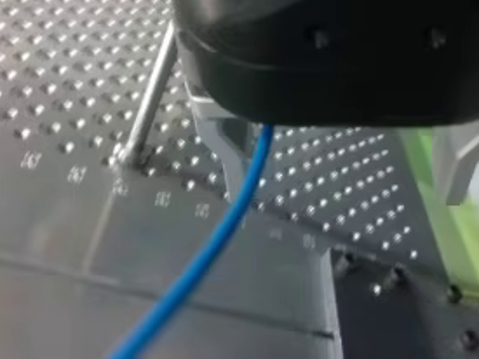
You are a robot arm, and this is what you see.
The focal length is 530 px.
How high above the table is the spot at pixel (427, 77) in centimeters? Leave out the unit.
15.5
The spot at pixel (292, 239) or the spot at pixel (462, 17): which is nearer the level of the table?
spot at pixel (292, 239)
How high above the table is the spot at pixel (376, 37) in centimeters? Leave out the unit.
15.8
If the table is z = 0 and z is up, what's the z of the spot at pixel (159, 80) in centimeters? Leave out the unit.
4.9
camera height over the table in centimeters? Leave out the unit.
18.3
